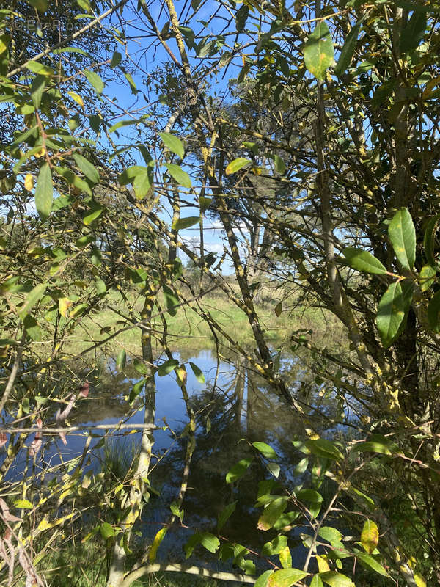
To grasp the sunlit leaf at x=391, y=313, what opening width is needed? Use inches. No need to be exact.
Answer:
Something like 1 in.
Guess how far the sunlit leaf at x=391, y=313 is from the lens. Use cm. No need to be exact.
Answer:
41 cm, roughly.
